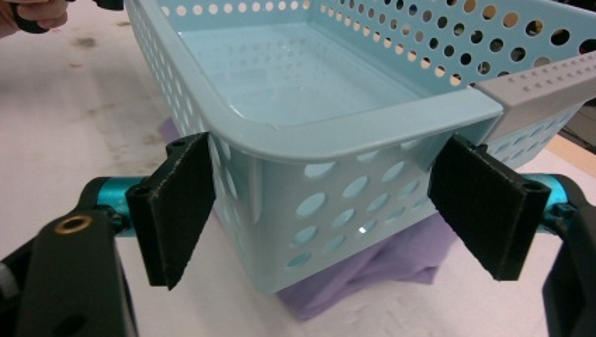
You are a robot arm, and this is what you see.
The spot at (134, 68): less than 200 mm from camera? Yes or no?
no
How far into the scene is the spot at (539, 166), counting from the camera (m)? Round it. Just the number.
0.30
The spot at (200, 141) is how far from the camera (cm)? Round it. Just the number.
9
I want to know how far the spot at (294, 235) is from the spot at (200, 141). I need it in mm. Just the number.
41
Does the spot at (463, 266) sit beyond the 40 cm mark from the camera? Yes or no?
no
